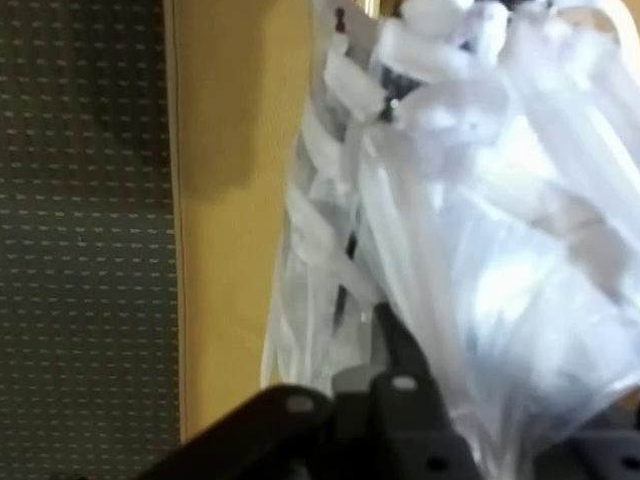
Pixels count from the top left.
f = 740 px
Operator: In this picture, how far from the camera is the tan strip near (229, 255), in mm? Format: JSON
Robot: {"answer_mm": 414}
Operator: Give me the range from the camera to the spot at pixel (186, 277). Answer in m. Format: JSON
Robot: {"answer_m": 0.422}
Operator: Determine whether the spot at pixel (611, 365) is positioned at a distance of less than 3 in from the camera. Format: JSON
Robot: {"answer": false}
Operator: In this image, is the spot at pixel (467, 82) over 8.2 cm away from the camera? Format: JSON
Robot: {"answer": true}
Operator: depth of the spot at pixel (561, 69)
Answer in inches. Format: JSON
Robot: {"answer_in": 5.9}
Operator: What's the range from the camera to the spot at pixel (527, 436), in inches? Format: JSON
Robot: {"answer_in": 5.2}
